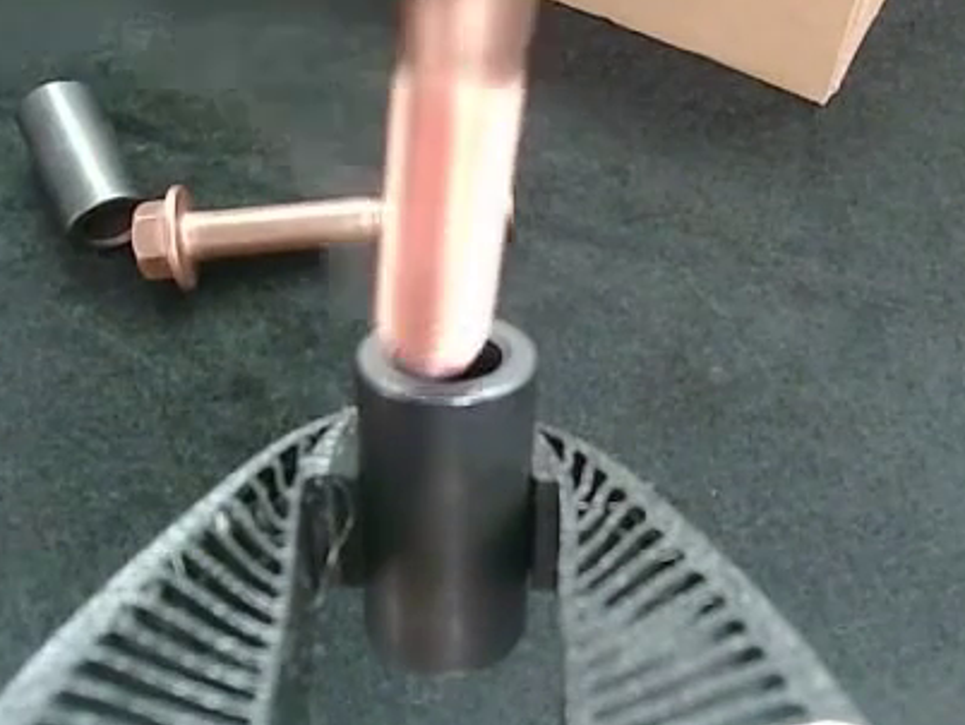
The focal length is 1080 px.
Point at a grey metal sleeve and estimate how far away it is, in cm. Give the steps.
Location: (68, 138)
Edge pixels: (47, 85), (112, 245)
Size in the image = √((112 - 47)² + (245 - 85)²) = 173 px
True size ≈ 3.8 cm
Distance from the camera = focal length · true size / size in the image = 1080 · 3.8 / 173 = 23.7 cm
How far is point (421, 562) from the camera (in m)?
0.119
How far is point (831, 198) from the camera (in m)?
0.223
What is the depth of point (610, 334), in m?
0.213
